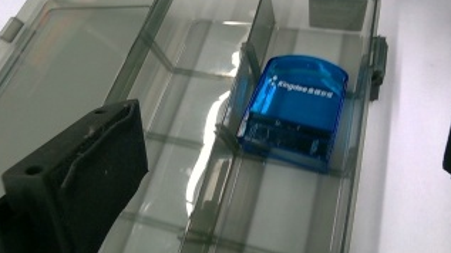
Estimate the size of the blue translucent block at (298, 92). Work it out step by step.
True size ≈ 5.9 cm
Edge pixels: (281, 158), (308, 57)
Size in pixels = sqrt((308 - 281)^2 + (158 - 57)^2) = 105 px
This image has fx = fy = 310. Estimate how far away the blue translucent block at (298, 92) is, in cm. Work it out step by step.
Distance = focal length * true size / size in pixels = 310 * 5.9 / 105 = 17.4 cm
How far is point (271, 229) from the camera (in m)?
0.162
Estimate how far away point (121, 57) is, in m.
0.226
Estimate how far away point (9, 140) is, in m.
0.209
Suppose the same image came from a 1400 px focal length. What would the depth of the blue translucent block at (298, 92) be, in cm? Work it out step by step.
Distance = focal length * true size / size in pixels = 1400 * 5.9 / 105 = 78.7 cm
